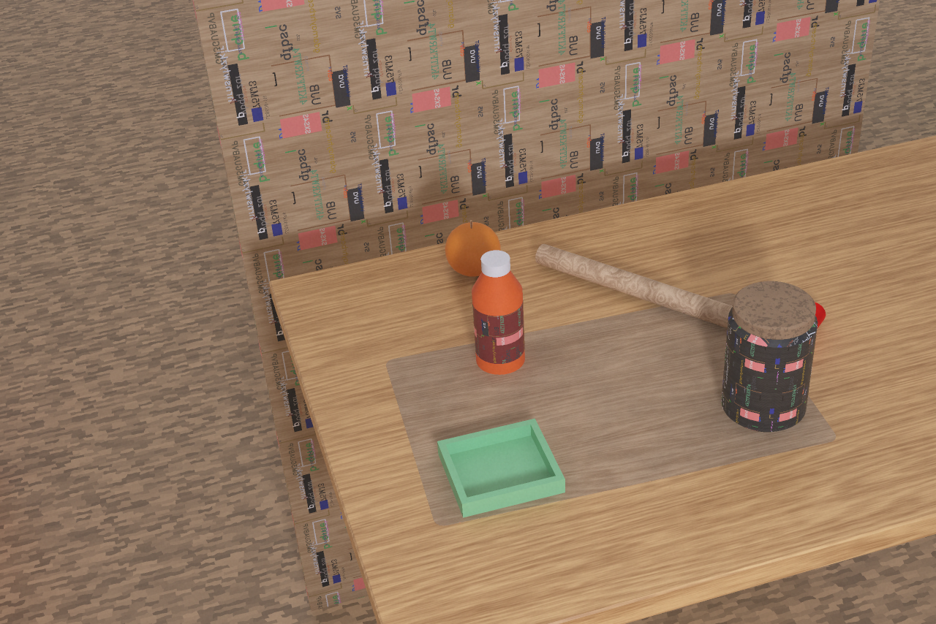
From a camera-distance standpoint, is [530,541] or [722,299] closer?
[530,541]

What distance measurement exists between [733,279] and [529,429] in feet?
1.167

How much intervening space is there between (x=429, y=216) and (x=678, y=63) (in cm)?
41.8

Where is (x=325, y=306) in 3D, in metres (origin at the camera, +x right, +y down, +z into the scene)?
(-0.165, -0.006, 1.525)

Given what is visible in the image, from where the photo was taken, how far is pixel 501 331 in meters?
1.374

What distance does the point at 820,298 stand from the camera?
148.7 cm

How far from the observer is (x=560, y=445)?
51.85 inches

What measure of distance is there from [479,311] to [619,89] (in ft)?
2.054

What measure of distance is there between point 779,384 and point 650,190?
0.763 m

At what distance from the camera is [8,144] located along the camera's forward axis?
370.4 centimetres

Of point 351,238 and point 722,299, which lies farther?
point 351,238

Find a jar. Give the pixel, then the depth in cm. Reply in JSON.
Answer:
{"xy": [768, 356], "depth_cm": 125.0}

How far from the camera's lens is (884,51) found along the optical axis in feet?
12.678

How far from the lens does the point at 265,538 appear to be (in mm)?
2444

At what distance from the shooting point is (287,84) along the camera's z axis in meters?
1.710

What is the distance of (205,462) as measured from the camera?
8.586ft

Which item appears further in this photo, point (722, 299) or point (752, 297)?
point (722, 299)

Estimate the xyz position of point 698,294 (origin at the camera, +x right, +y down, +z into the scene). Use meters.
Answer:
(0.265, -0.020, 1.504)
